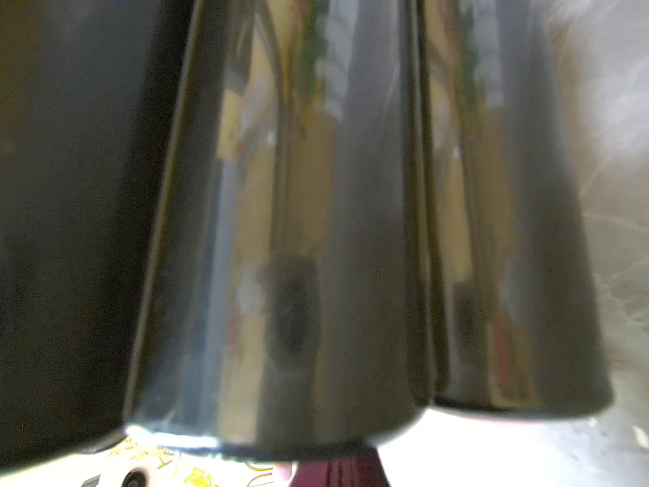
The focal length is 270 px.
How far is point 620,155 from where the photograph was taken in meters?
0.08

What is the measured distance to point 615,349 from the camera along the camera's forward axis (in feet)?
0.26

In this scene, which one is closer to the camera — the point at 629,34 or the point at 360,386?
the point at 360,386

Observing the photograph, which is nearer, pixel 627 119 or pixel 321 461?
pixel 321 461

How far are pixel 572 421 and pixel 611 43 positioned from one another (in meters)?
0.12

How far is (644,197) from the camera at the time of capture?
0.246 feet

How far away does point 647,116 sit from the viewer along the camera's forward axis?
0.249 feet

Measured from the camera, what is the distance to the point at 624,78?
81 millimetres

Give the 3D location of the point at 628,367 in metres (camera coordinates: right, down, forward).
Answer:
(0.087, 0.033, 0.075)

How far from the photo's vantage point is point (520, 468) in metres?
0.10

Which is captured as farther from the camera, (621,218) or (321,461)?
(621,218)

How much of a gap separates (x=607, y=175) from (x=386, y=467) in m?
0.19

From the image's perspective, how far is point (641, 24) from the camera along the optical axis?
79 millimetres

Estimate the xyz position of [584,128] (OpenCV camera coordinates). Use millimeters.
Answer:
(89, -37, 90)

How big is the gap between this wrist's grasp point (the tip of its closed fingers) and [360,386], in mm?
45

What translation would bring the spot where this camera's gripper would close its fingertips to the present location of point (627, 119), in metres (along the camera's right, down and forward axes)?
(0.088, -0.086, -0.015)

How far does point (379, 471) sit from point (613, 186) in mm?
103

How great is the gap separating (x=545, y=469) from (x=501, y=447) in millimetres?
16

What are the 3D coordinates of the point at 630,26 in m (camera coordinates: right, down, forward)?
(0.095, -0.063, 0.081)

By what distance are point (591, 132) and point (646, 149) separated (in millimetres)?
16

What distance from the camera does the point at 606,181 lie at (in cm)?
8.3

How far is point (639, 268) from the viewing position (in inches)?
2.95
